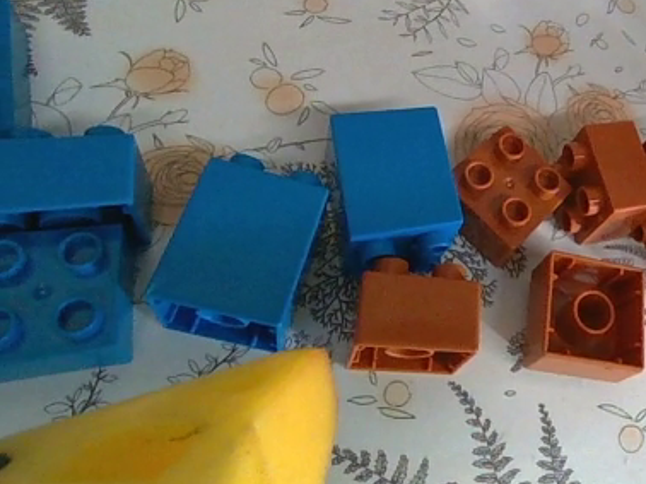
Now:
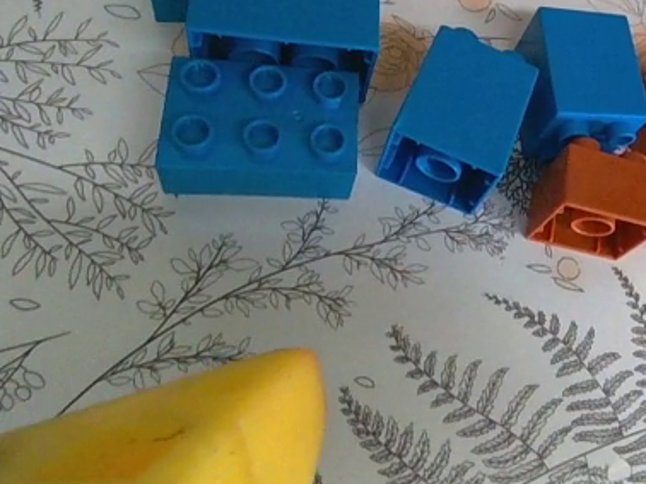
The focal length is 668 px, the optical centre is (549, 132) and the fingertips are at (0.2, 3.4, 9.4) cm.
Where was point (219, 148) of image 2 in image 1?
out of view
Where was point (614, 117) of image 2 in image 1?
[421, 228]
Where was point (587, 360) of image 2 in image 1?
out of view
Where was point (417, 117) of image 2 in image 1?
[178, 276]
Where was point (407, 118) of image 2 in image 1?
[164, 280]
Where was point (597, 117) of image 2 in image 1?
[401, 232]
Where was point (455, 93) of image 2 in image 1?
[224, 238]
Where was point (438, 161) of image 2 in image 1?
[218, 314]
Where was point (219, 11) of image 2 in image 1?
out of view
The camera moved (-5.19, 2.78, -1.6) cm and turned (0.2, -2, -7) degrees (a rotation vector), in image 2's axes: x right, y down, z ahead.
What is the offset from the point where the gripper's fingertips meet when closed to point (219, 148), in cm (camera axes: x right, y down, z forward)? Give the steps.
Match in image 1: out of view, so can't triangulate
Estimated depth ≈ 16.5 cm
Right of the camera = (x − centre x) × depth ÷ focal length = (219 − 549) × 16.5 ÷ 668 = -8.2 cm
Down from the camera = (y − centre y) × depth ÷ focal length = (148 − 132) × 16.5 ÷ 668 = 0.4 cm
From the fingertips = (right, down, depth) − fingertips = (-8.2, 0.4, 16.5) − (0.2, 3.4, 9.4) = (-8.4, -3.0, 7.1) cm
If I closed now, would that point be between the fingertips? no
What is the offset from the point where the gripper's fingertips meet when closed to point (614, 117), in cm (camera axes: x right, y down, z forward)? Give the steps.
Match in image 1: (421, 228)
Lens distortion: small
Corrected for the turn = (421, 228) rotated by (-0.2, 2, 7) degrees = (434, 215)
Disparity in x = 434 − 614 = -180 px
Pixels from centre = 434 − 549 = -115 px
Depth = (focal length × move right − pixels from centre × move ahead) ÷ disparity = (668 × (-5.19) − (-115) × (-1.6)) ÷ (-180) = (-3466.92 − 184) ÷ (-180) = -3650.92 ÷ (-180) = 20.3 cm
Right of the camera = (x − centre x) × depth ÷ focal length = (614 − 549) × 20.3 ÷ 668 = 2.0 cm
Down from the camera = (y − centre y) × depth ÷ focal length = (117 − 132) × 20.3 ÷ 668 = -0.5 cm
From the fingertips = (right, down, depth) − fingertips = (2.0, -0.5, 20.3) − (0.2, 3.4, 9.4) = (1.8, -3.9, 10.9) cm
If I closed now, would that point be between the fingertips? no
